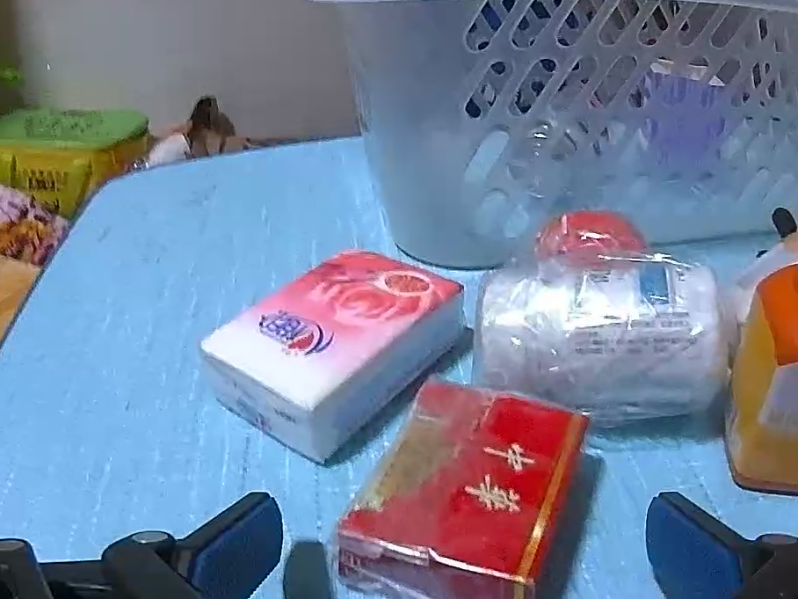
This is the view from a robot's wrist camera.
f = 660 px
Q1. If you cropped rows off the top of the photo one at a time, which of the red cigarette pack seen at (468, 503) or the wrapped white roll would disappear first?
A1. the wrapped white roll

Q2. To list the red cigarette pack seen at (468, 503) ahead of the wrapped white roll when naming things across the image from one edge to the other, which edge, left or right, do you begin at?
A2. left

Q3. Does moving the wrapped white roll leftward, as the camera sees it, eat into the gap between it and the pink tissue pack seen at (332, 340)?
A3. yes

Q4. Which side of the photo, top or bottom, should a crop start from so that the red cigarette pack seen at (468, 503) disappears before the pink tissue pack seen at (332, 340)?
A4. bottom

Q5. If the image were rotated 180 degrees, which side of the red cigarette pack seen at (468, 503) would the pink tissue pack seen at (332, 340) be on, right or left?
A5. right

